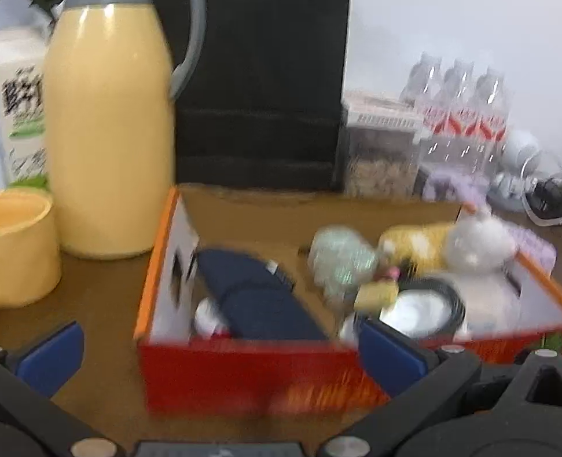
> What is the distance between the dark navy pouch at x=252, y=300 and the white disc at x=421, y=309, measured point to point?
13.8 cm.
> Camera distance of the dark navy pouch at x=252, y=300?
29.1 cm.
> Depth estimate for the spot at pixel x=133, y=428, please.
24.5 cm.
> Nearer to camera: the black paper bag at x=265, y=73, or the yellow mug at x=8, y=247?
The yellow mug.
> Distance of the open orange-red cardboard box at x=252, y=376 from the lens?
24.1 cm.
> Report the depth value at the spot at pixel x=130, y=441.
23.5 cm.
> Please tell me the depth of the spot at pixel x=48, y=289 as seen from the camera.
35.3 cm.
